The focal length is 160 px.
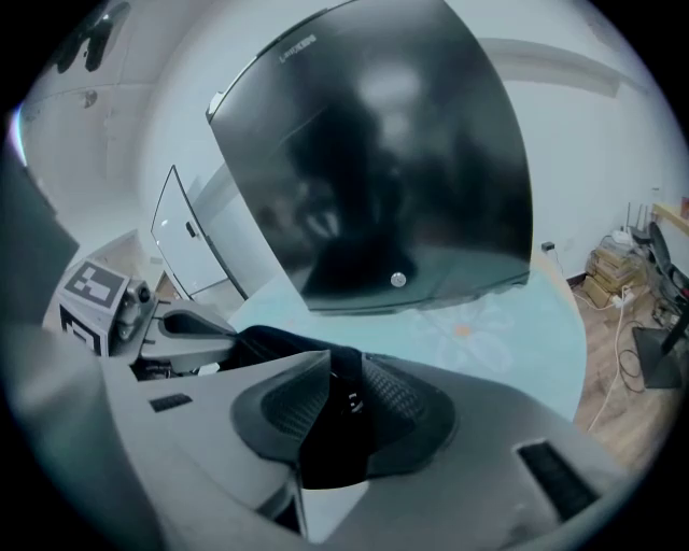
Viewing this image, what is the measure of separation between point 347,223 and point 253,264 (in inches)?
52.53

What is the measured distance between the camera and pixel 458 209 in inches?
6.20

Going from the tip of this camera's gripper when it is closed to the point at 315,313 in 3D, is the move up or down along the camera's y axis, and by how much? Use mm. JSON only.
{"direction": "down", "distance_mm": 45}

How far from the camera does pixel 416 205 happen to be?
17.0cm

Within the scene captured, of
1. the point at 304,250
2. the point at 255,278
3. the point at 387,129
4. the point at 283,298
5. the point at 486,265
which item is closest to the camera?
the point at 387,129

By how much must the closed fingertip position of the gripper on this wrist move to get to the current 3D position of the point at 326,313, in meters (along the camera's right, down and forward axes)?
(-0.034, 0.040, 0.250)

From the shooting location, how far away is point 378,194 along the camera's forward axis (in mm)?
176

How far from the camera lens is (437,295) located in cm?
22.3

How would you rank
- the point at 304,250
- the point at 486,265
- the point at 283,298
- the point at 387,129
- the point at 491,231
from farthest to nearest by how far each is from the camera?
the point at 283,298, the point at 304,250, the point at 486,265, the point at 491,231, the point at 387,129

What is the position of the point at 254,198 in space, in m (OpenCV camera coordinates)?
(-0.148, -0.122, 0.232)

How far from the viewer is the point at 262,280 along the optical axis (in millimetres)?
1355

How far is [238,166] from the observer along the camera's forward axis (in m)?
0.207

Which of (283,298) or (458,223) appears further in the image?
(283,298)

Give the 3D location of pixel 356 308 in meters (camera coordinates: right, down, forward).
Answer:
(0.022, 0.064, 0.286)

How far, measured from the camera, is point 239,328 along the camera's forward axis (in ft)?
1.558

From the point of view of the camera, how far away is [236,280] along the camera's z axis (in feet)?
3.263

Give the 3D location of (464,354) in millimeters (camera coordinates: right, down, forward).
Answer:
(147, 101, 159)

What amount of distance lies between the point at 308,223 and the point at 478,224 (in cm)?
22.4

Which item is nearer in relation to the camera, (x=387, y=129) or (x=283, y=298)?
(x=387, y=129)

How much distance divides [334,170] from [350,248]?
4.06 inches

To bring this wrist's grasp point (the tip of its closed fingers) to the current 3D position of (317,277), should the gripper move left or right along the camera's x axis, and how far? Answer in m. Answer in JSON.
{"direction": "left", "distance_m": 0.041}

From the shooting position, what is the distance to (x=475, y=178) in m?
0.134

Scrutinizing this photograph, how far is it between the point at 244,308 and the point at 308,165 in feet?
2.128

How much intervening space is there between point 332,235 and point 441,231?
0.143 metres

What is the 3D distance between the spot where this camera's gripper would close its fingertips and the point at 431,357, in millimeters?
149

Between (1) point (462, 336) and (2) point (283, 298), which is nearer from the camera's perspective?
(1) point (462, 336)

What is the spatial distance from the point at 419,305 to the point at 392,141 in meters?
0.226
